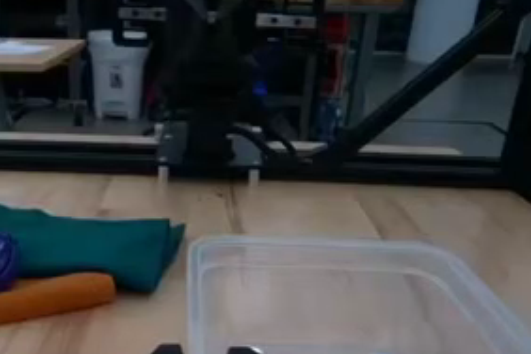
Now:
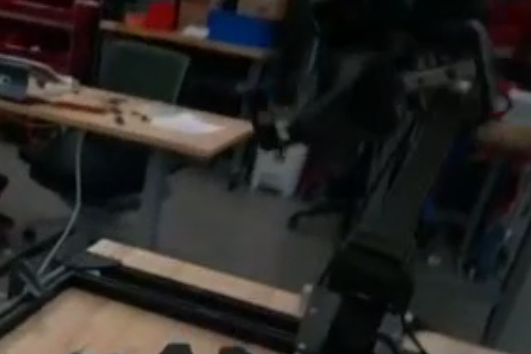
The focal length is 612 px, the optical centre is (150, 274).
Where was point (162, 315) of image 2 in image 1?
[19, 170]
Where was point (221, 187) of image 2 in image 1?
[67, 123]
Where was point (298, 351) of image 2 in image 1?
[161, 164]
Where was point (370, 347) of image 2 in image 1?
[227, 147]
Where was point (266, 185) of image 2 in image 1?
[111, 113]
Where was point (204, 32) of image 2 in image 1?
out of view
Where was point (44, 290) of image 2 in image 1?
out of view
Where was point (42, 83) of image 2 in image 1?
out of view
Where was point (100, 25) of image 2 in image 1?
out of view
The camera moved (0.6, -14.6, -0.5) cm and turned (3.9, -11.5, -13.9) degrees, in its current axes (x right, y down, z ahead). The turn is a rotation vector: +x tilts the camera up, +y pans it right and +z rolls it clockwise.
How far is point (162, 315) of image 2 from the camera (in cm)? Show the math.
Match in image 1: (19, 170)
Lens distortion: small
Corrected for the turn = (19, 170) rotated by (-3.9, 11.5, 13.9) degrees = (166, 201)
Disparity in y = 201 - 315 = -114 px
Pixels from centre = 201 - 274 = -73 px
Depth = (focal length * move down - pixels from centre * move ahead) / disparity = (612 * (-14.6) - (-73) * (-0.5)) / (-114) = (-8935.2 - 36.5) / (-114) = -8971.7 / (-114) = 78.7 cm
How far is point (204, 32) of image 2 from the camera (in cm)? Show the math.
Match in image 1: out of view, so can't triangulate
Depth by eye ≈ 421.5 cm
